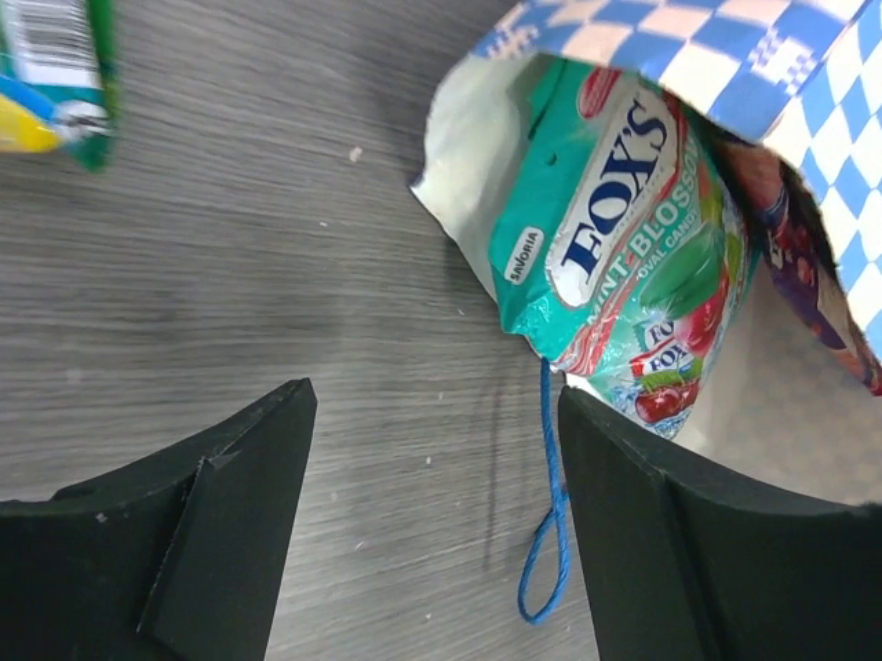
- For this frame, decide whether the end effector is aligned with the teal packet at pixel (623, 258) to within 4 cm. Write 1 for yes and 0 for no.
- 0
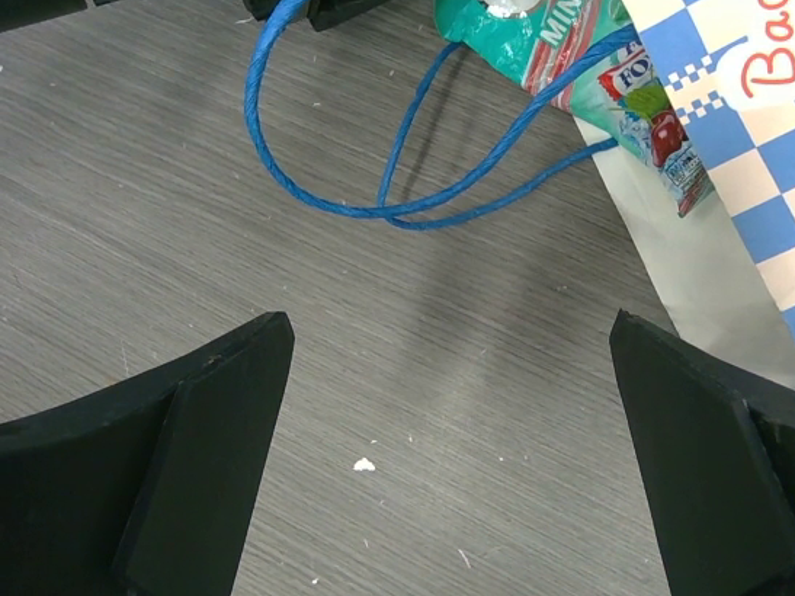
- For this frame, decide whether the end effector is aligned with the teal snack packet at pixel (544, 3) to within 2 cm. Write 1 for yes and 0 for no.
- 0
